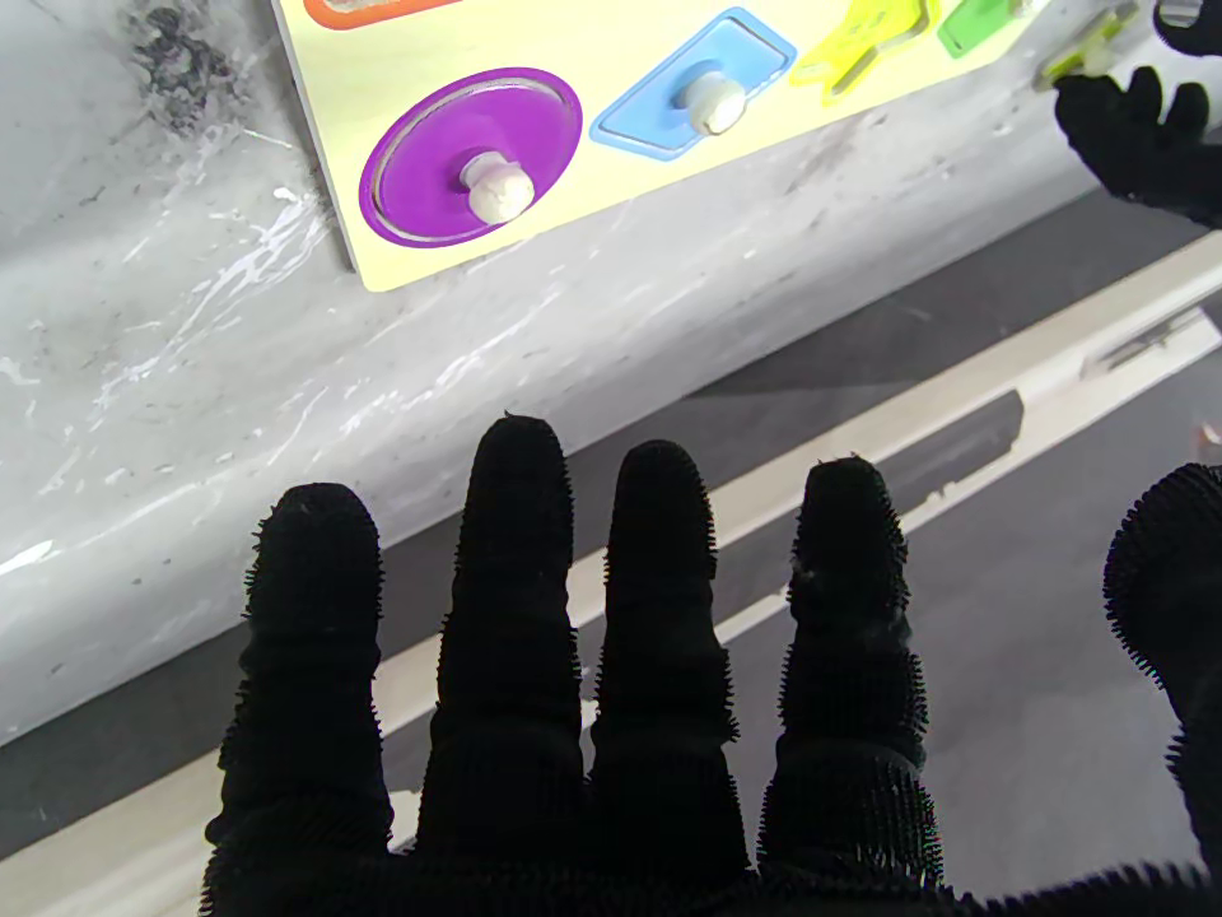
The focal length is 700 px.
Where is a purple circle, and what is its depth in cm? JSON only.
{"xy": [503, 112], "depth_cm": 13.3}
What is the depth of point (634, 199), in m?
0.20
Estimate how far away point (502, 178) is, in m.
0.14
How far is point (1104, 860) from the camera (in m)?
0.55
